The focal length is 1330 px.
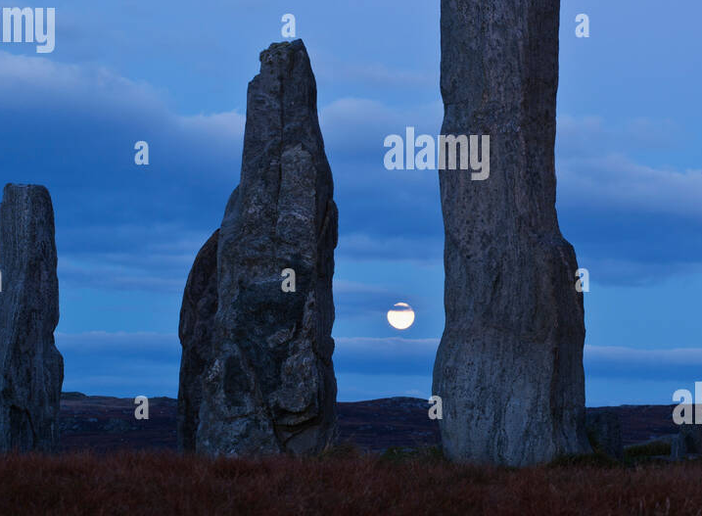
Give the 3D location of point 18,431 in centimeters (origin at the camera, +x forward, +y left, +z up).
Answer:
(1978, 482, -251)

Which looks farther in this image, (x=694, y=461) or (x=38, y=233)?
(x=38, y=233)

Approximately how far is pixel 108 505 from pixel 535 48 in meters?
7.89

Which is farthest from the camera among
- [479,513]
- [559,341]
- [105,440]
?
[105,440]

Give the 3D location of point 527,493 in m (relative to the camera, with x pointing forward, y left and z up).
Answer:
(11.10, -1.47, -1.97)

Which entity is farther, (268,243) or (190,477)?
(268,243)

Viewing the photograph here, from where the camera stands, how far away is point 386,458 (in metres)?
15.1

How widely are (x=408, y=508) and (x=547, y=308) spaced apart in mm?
5009

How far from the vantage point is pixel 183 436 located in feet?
62.7

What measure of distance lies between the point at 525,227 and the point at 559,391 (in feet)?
6.31

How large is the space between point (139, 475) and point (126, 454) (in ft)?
6.41

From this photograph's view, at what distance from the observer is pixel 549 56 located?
15.9 m

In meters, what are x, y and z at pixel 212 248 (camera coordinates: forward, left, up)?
(19.23, 1.97, 0.15)

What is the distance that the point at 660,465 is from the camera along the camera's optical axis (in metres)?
14.6

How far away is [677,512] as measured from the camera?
34.3 ft

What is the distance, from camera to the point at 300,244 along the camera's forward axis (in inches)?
648

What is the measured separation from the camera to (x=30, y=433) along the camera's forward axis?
65.2 ft

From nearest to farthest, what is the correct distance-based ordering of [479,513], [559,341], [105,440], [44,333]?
[479,513], [559,341], [44,333], [105,440]

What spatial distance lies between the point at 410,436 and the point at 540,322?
12915mm

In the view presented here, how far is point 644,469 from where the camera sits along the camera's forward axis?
12858 mm

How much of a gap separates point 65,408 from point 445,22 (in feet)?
86.4

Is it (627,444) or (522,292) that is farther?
(627,444)

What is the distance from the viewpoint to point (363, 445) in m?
18.0
